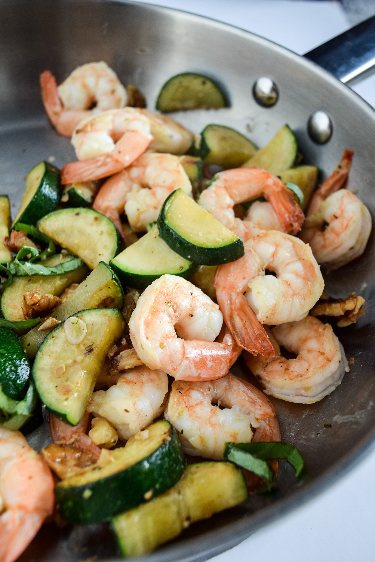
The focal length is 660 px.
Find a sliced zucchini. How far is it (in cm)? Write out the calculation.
Position in the image: (180, 507)
Endpoints: (118, 542), (240, 472)
Span in the image = √((240 - 118)² + (542 - 472)²) = 141 px
True span ≈ 4.9 cm
Depth = focal length · true span / span in the image = 660 · 4.9 / 141 = 22.9 cm
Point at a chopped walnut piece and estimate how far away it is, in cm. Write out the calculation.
Position in the image: (341, 309)
Endpoints: (310, 312), (364, 308)
Span in the image = √((364 - 310)² + (312 - 308)²) = 54 px
True span ≈ 2.4 cm
Depth = focal length · true span / span in the image = 660 · 2.4 / 54 = 29.3 cm
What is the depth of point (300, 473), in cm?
24.1
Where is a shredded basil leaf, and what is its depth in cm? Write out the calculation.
Position in the image: (263, 454)
Endpoints: (224, 452), (302, 457)
Span in the image = √((302 - 224)² + (457 - 452)²) = 78 px
True span ≈ 2.9 cm
Depth = focal length · true span / span in the image = 660 · 2.9 / 78 = 24.5 cm
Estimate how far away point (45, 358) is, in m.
0.254
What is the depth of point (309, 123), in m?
0.342
